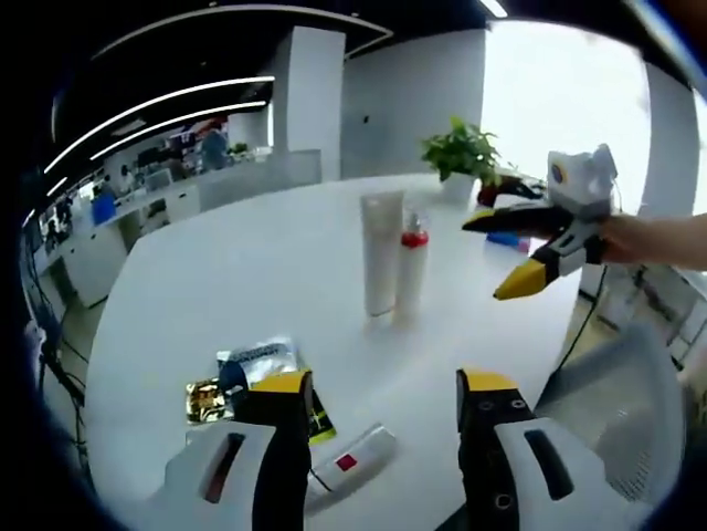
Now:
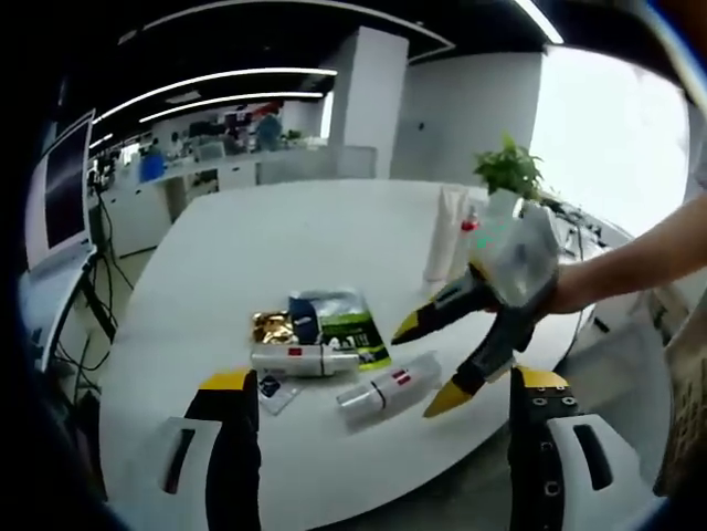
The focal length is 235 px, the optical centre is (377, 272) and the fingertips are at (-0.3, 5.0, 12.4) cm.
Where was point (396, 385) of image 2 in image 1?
[339, 471]
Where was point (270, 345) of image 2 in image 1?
[204, 424]
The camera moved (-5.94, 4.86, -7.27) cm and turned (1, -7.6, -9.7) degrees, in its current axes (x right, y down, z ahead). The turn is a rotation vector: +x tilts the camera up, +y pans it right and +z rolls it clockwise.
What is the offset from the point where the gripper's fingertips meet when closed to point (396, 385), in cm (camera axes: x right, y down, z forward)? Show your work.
Same point in image 1: (339, 471)
Lens distortion: too large to triangulate
Estimated depth ≈ 21.6 cm
Right of the camera ≈ 1.9 cm
Down from the camera ≈ 11.4 cm
From the fingertips = (right, down, depth) − fingertips = (1.9, 11.4, 21.6) − (-0.3, 5.0, 12.4) = (2.2, 6.4, 9.2) cm
Would the fingertips close on that exact spot? no
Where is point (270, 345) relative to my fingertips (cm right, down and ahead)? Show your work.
Same point in image 1: (204, 424)
Lens distortion: too large to triangulate
Estimated depth ≈ 23.0 cm
Right of the camera ≈ -11.8 cm
Down from the camera ≈ 8.1 cm
From the fingertips = (right, down, depth) − fingertips = (-11.8, 8.1, 23.0) − (-0.3, 5.0, 12.4) = (-11.5, 3.1, 10.6) cm
Would the fingertips close on that exact spot? no
